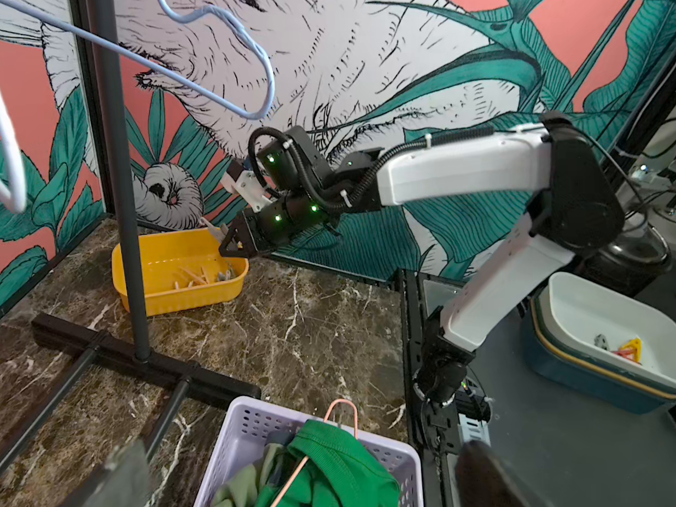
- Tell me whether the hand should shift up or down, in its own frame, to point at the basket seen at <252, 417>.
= down
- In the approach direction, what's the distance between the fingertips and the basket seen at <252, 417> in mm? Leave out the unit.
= 290
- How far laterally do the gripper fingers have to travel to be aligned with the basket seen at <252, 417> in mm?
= left 60
